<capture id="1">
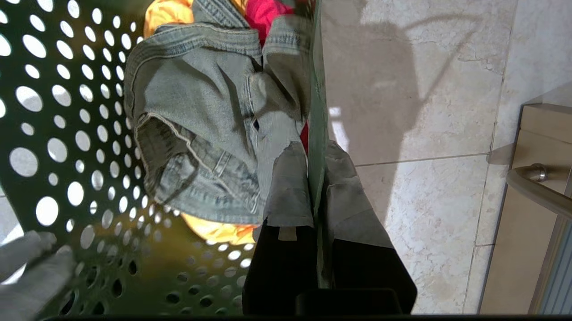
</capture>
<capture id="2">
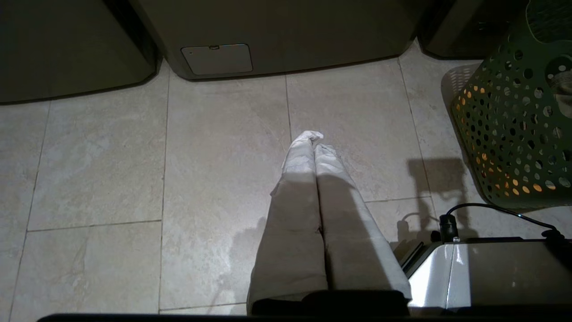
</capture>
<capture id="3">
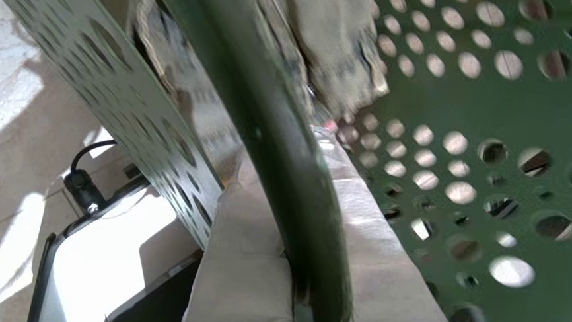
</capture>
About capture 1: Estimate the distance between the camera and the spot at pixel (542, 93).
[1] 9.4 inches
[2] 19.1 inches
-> 2
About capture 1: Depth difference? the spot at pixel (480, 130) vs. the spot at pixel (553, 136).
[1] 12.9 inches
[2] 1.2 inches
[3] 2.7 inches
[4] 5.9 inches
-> 3
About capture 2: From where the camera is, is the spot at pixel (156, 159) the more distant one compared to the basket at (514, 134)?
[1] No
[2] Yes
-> 2
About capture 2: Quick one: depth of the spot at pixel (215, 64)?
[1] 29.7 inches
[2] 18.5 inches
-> 1
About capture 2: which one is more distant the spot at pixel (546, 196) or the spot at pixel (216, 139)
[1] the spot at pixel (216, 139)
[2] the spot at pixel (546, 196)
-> 1
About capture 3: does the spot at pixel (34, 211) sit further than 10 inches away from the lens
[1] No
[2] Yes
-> 2
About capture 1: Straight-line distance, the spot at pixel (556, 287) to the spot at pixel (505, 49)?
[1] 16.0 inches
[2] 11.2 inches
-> 1
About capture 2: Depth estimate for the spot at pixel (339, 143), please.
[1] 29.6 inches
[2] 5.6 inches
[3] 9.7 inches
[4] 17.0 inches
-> 1
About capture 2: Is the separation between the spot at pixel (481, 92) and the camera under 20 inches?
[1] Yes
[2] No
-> 2
